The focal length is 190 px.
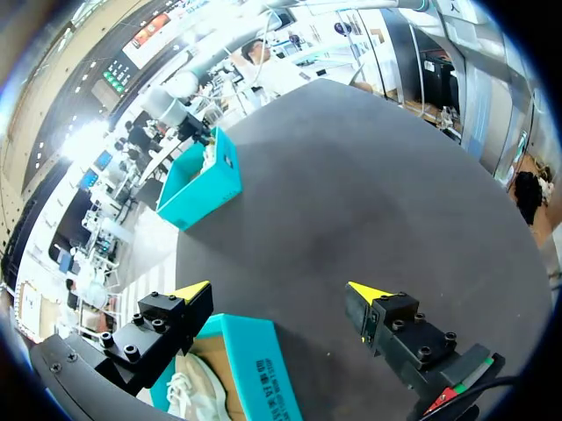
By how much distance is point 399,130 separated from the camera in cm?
42.9

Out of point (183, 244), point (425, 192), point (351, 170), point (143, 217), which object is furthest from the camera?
point (143, 217)

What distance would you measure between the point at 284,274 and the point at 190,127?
24.47 inches

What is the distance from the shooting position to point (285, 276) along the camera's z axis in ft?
1.233

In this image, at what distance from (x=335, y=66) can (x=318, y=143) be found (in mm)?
4024

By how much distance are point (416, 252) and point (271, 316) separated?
0.311 meters

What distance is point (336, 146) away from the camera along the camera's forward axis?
0.512 meters

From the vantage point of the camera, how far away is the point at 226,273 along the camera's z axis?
454mm

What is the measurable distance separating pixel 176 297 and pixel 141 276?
3.113 m

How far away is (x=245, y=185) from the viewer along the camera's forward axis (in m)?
0.610

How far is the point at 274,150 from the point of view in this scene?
64.8cm

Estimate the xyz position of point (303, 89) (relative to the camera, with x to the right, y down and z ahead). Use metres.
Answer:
(0.140, -0.732, 0.895)

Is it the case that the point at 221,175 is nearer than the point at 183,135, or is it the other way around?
the point at 221,175

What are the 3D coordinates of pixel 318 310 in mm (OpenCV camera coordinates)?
(72, 178, 307)

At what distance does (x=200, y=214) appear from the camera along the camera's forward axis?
62.0cm

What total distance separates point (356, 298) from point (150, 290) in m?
2.699

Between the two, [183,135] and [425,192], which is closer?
[425,192]

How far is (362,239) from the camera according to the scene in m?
0.340

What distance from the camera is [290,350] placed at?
0.930ft

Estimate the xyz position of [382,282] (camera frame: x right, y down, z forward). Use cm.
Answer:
(18.3, 12.1, 27.8)

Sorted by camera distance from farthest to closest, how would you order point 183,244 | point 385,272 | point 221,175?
point 183,244, point 221,175, point 385,272

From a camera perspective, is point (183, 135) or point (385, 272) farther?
point (183, 135)

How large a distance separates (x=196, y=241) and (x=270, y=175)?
333 millimetres
